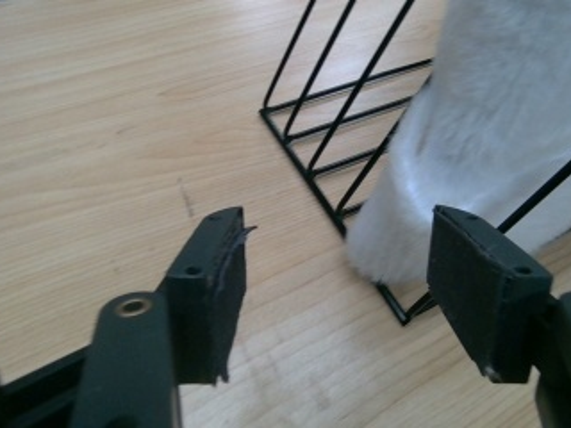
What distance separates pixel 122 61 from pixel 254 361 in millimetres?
243

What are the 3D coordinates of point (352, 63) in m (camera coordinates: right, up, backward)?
(0.051, 0.116, -0.295)

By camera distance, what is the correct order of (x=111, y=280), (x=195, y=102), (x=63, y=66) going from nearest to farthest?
(x=111, y=280)
(x=195, y=102)
(x=63, y=66)

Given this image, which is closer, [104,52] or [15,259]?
[15,259]

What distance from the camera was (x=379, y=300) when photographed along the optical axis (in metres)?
0.185

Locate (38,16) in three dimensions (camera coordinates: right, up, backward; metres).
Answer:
(-0.205, 0.164, -0.327)

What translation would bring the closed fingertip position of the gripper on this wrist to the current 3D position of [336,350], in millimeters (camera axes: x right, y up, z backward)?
(9, -53, -58)

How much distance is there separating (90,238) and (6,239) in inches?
1.69

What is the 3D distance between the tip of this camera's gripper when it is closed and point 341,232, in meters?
0.093

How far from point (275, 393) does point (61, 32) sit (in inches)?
12.57

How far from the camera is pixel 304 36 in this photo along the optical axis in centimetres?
31.6

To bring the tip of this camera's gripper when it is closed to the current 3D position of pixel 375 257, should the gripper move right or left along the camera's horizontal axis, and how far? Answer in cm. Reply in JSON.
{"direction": "right", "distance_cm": 2.7}

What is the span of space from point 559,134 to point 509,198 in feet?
0.089

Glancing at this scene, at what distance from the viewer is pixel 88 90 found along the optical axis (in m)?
0.273

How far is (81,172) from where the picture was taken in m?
0.230

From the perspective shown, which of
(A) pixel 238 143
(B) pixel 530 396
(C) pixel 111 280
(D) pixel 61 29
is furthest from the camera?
(D) pixel 61 29

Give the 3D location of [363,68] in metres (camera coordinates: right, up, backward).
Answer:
(0.059, 0.110, -0.291)

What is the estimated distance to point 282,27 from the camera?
32.4cm

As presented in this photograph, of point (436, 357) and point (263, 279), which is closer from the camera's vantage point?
point (436, 357)

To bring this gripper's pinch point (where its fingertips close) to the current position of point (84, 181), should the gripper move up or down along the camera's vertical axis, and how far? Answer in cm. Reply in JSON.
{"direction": "up", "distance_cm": 2.7}

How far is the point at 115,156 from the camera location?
0.238m

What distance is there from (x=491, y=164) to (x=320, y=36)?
224mm

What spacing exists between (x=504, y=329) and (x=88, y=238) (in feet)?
0.651

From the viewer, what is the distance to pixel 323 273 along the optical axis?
0.193 meters

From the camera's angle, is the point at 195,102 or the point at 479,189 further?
the point at 195,102

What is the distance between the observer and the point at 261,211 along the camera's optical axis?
215mm

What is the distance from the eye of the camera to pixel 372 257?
0.573 ft
